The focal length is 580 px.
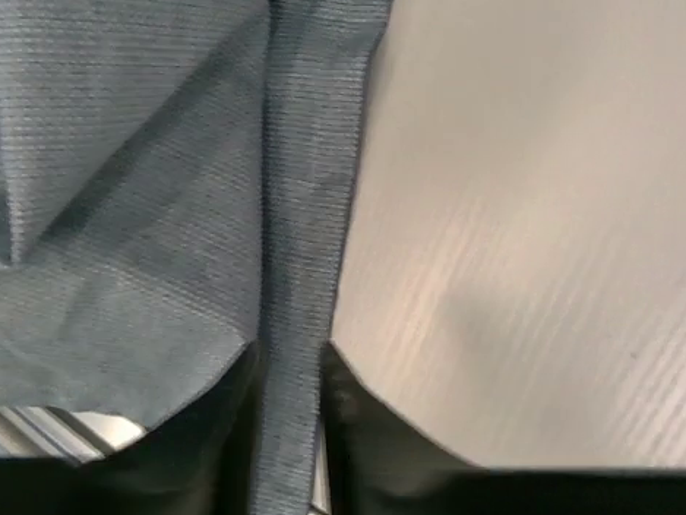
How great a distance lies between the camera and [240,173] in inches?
6.34

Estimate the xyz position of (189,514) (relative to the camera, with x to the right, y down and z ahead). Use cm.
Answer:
(-1.3, 2.2, 4.7)

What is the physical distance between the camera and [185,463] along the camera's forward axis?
74 mm

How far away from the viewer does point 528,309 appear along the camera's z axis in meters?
0.148

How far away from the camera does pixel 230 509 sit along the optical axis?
7.4 cm

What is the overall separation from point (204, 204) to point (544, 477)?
137mm

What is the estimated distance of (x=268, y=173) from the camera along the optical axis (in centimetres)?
16.6

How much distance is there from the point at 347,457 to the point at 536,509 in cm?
5.0

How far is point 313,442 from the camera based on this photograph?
0.576 feet

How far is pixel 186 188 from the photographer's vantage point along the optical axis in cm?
15.9

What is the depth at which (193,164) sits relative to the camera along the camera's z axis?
0.520 ft

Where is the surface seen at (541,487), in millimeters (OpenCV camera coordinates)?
(12, 14, 34)

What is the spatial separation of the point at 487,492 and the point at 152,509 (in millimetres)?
26

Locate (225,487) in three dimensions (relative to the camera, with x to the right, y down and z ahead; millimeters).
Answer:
(-15, 29, 71)

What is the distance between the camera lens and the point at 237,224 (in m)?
0.160
